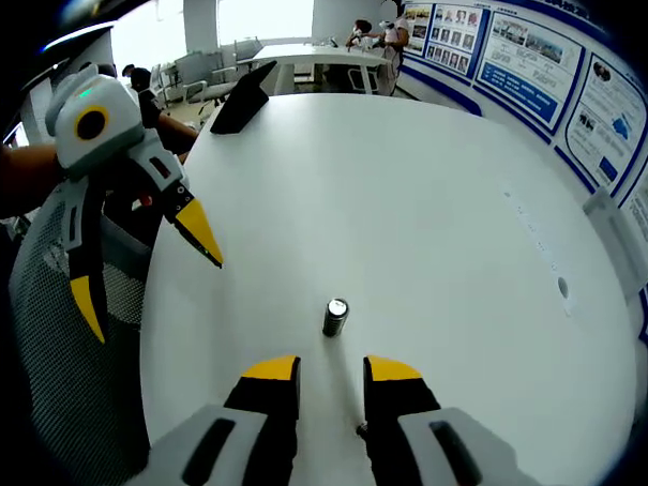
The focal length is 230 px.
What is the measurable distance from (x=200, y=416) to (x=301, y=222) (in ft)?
0.73

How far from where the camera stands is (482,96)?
165.4 centimetres

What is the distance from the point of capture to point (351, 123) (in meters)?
0.42

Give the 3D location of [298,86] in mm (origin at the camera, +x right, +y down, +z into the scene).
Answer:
(-435, -2523, 2985)

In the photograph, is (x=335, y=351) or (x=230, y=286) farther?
(x=230, y=286)

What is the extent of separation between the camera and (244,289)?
20.5 centimetres

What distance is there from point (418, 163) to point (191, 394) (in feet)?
1.45

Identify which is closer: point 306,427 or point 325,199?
point 306,427

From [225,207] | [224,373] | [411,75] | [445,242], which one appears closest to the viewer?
[224,373]

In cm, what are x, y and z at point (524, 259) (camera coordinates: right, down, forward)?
(29.9, 2.2, 23.9)

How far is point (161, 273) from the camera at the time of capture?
0.21 m

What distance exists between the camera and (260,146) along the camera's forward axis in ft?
1.19

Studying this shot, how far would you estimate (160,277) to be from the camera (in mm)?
206

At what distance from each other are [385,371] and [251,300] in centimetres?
15.2

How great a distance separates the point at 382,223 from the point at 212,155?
311 mm

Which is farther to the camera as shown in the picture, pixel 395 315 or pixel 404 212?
pixel 404 212

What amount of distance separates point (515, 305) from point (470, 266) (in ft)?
0.28

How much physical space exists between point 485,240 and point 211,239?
12.57 inches

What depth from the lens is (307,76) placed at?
11.182 feet

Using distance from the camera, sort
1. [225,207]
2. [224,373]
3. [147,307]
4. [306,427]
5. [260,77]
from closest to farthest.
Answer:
[306,427] → [224,373] → [147,307] → [225,207] → [260,77]

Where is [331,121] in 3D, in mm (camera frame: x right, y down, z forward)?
(14, -256, 428)

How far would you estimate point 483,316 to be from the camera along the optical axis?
7.53 inches

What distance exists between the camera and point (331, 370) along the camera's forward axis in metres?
0.16
